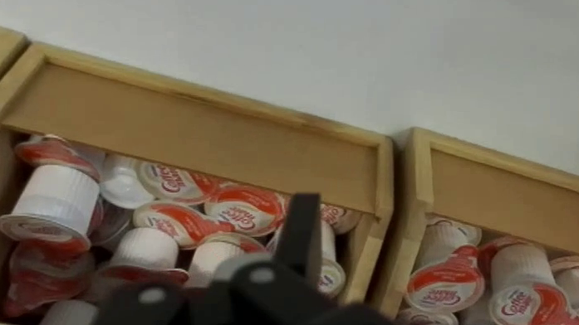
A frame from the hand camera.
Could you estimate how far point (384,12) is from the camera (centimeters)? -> The depth is 24.5 centimeters.
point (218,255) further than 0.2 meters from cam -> Yes
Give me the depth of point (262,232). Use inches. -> Close to 11.5 inches.
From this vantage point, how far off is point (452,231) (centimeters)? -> Around 25.3 centimeters.
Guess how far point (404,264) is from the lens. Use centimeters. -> 25.2 centimeters, roughly.
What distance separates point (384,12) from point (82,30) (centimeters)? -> 12.8 centimeters
